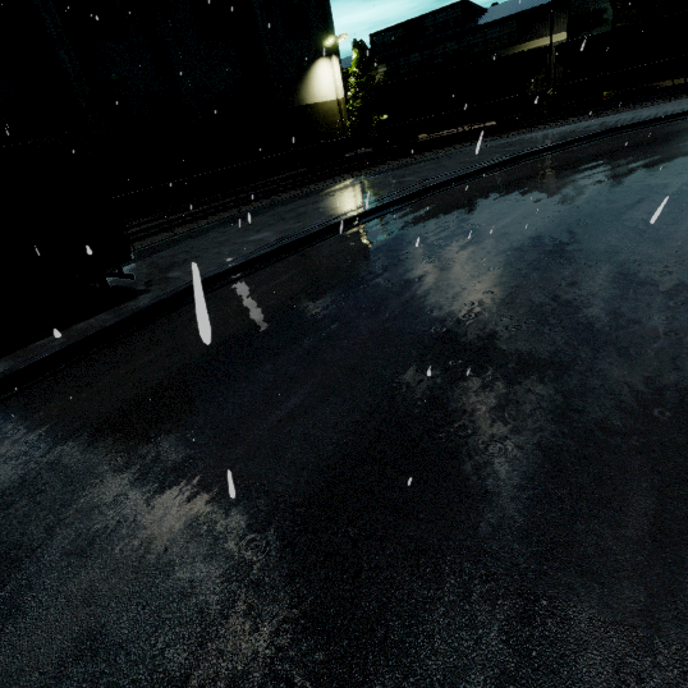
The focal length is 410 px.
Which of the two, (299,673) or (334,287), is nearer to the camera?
(299,673)

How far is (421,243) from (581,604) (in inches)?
354

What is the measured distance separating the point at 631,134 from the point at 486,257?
15.8 m

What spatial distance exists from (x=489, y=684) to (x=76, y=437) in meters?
5.71

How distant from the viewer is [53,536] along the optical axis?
4.04m

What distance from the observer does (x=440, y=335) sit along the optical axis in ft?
20.3

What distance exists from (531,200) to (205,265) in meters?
9.62

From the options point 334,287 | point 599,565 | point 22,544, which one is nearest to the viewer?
point 599,565

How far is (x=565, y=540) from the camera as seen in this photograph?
303 centimetres

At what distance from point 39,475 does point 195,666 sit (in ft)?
12.1

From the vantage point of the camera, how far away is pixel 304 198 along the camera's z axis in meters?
21.0

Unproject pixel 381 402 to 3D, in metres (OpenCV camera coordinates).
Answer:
(0.46, 0.72, 5.00)

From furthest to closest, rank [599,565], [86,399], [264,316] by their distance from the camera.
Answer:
1. [264,316]
2. [86,399]
3. [599,565]

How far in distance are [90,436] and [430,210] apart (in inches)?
458

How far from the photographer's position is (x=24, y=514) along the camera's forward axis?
441cm

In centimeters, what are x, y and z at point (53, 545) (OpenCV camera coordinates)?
(-291, 201, 393)

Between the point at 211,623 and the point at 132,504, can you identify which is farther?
the point at 132,504

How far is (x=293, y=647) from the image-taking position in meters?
2.70

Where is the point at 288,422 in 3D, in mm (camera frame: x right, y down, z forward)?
(-690, 977, 4988)

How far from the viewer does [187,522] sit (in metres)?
3.87

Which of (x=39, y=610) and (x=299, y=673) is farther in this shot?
(x=39, y=610)

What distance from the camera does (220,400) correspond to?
18.8 feet

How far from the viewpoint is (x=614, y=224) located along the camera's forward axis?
895 cm
